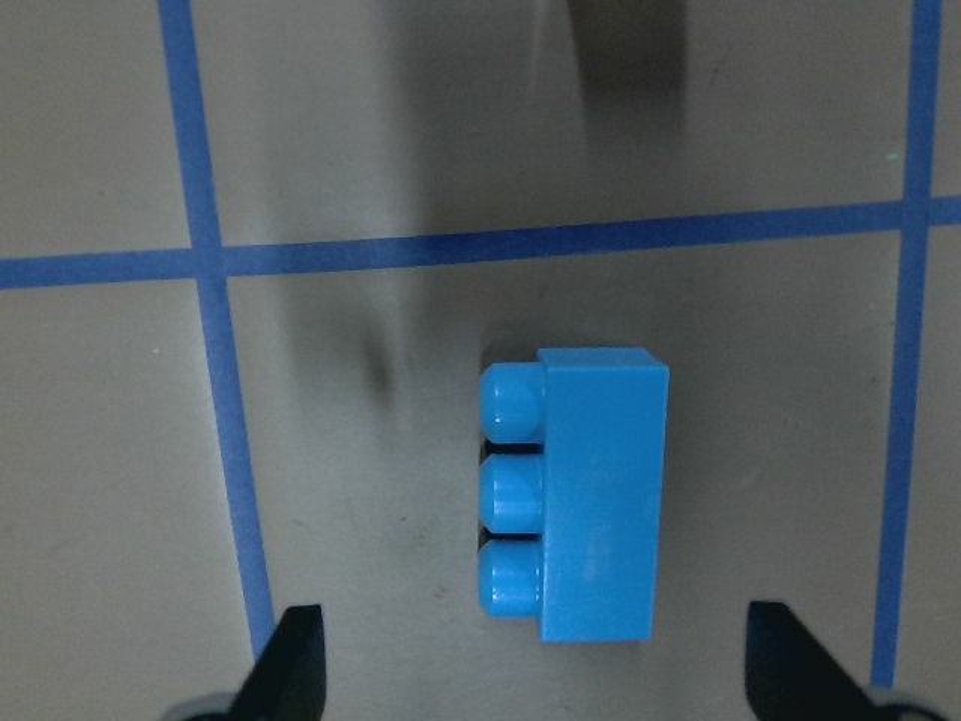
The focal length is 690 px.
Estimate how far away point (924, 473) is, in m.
0.241
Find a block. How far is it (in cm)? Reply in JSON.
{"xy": [568, 506], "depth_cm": 19.4}
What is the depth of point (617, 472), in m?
0.192
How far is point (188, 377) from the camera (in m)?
0.221
